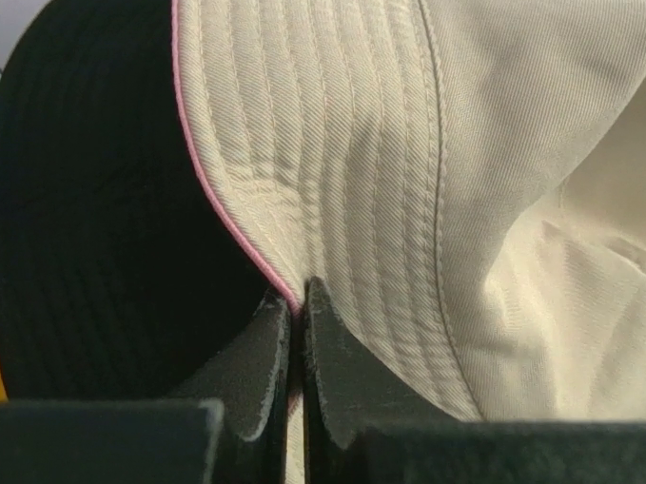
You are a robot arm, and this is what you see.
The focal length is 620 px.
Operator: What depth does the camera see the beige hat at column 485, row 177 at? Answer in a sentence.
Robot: The camera sees the beige hat at column 485, row 177 at a depth of 152mm.
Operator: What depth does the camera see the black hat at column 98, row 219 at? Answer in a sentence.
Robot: The camera sees the black hat at column 98, row 219 at a depth of 166mm.
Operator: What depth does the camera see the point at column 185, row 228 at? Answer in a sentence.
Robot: The camera sees the point at column 185, row 228 at a depth of 163mm.
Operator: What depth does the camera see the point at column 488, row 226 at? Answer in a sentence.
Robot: The camera sees the point at column 488, row 226 at a depth of 152mm.
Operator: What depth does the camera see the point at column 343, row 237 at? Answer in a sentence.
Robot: The camera sees the point at column 343, row 237 at a depth of 147mm.
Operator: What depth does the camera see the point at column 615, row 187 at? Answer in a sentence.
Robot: The camera sees the point at column 615, row 187 at a depth of 229mm.
